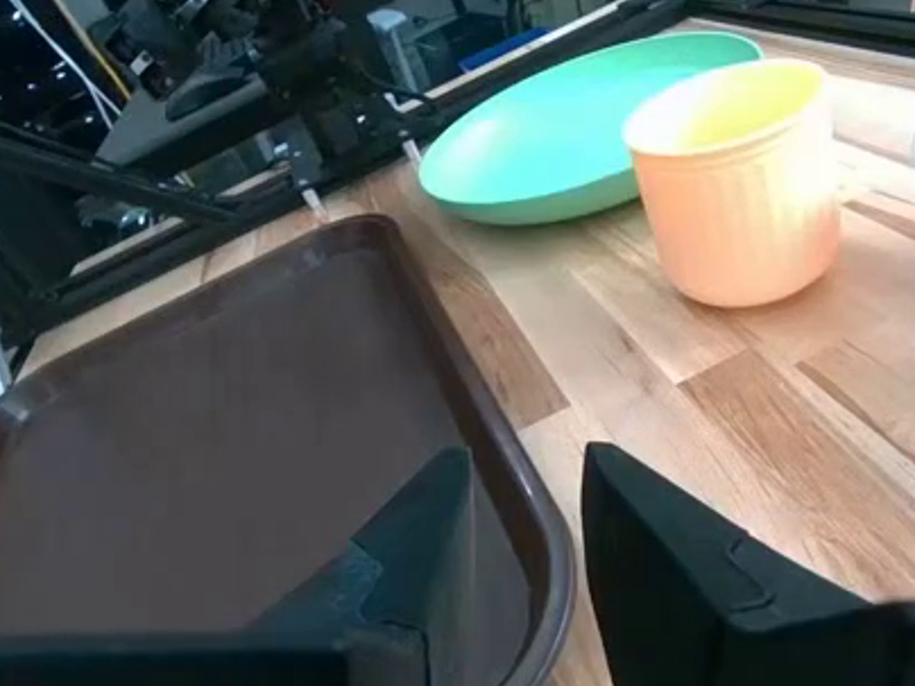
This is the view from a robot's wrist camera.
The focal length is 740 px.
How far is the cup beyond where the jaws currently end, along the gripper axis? Approx. 214 mm.
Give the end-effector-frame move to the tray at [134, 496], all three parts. Left 195 mm, then down 175 mm, then forward 269 mm.
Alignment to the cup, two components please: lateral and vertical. Right 106 mm, then up 2 mm.
